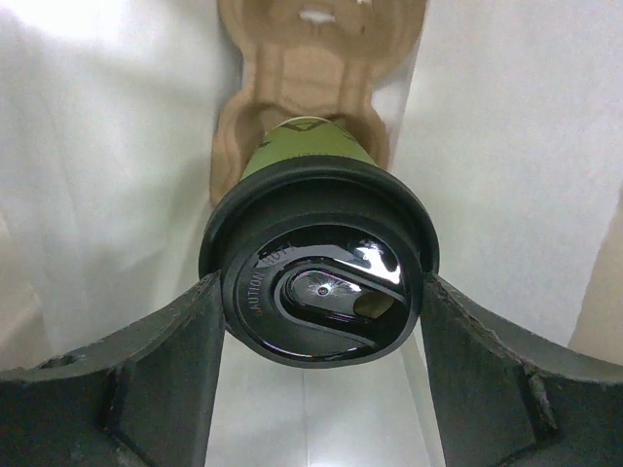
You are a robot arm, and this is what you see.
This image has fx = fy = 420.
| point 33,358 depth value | 27.6cm |
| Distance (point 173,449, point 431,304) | 7.7cm |
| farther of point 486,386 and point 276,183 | Point 276,183 |
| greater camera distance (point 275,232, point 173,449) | Point 275,232 |
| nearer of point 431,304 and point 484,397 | Point 484,397 |
